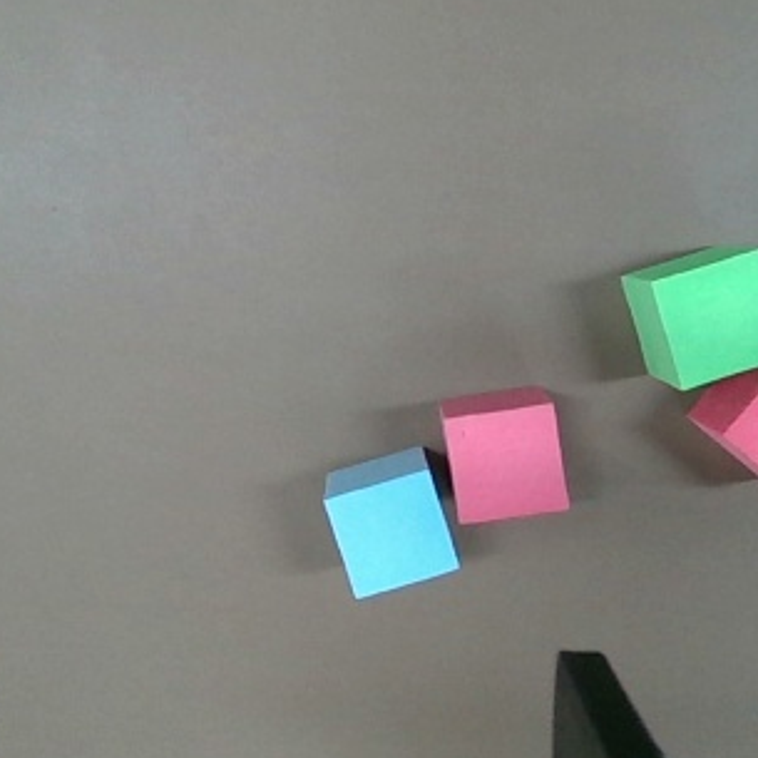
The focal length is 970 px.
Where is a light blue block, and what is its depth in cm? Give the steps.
Location: (386, 513)
Edge pixels: (337, 538), (440, 507)
Apparent size = √((440 − 337)² + (538 − 507)²) = 108 px
True size ≈ 5.8 cm
Depth = focal length × true size / apparent size = 970 × 5.8 / 108 = 52.1 cm
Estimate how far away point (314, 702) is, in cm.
60.1
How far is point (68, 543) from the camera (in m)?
0.594
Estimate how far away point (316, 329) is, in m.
0.576
